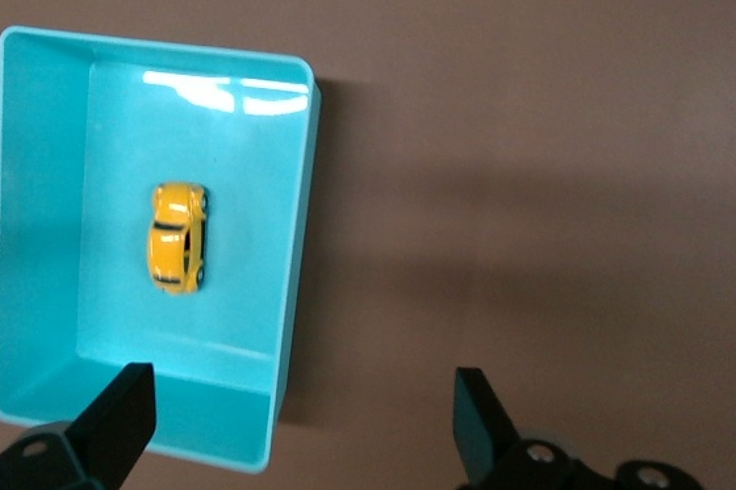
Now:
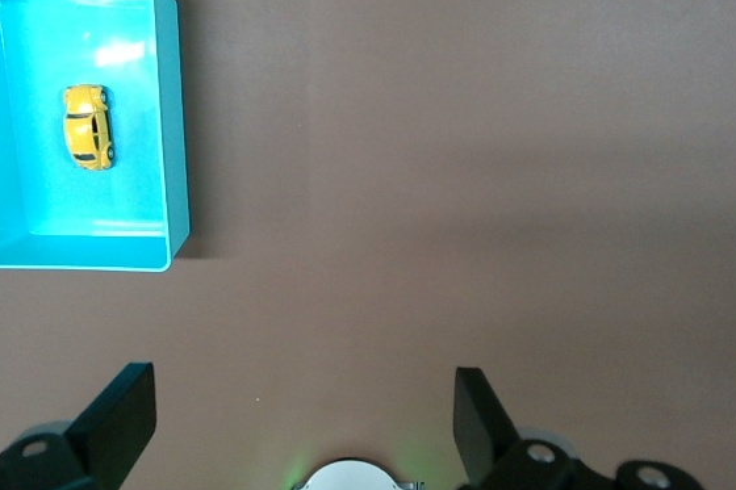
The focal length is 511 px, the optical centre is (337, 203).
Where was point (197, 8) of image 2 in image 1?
[346, 103]
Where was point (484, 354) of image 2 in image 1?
out of view
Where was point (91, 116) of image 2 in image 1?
[185, 228]
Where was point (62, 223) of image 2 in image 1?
[122, 353]
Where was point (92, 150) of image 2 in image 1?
[179, 272]
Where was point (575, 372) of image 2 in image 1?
out of view
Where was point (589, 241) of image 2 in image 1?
out of view
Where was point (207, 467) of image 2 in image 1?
out of view
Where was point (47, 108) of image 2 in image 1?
[129, 206]
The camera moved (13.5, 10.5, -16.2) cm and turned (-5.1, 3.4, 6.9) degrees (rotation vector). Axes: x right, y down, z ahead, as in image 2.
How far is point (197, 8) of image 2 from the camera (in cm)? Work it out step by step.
Match in image 1: (346, 103)
Lens distortion: small
With the camera's turn undone = (346, 103) rotated by (5.1, -3.4, -6.9) degrees = (300, 56)
Parallax in x = 300 - 197 = 103 px
Pixels from centre = 300 - 337 = -37 px
Depth = (focal length × move right - pixels from centre × move ahead) / parallax = (511 × 13.5 - (-37) × (-16.2)) / 103 = (6898.5 - 599.4) / 103 = 6299.1 / 103 = 61.2 cm
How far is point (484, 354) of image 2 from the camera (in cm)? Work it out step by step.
Match in image 1: out of view, so can't triangulate
Depth by eye ≈ 69.4 cm
